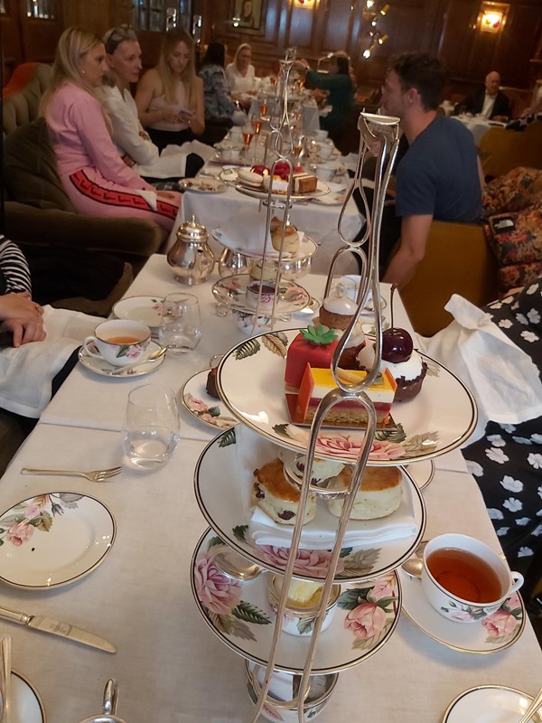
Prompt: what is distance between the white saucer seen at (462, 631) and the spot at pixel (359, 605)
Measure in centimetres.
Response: around 13.9 centimetres

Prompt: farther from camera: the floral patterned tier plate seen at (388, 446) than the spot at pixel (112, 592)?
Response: no

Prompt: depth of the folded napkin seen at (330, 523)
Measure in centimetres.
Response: around 78.0 centimetres

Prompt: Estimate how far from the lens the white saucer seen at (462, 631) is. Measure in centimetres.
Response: around 91.0 centimetres

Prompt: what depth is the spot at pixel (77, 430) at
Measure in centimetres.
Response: around 115.6 centimetres

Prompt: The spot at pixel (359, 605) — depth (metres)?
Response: around 0.858 metres

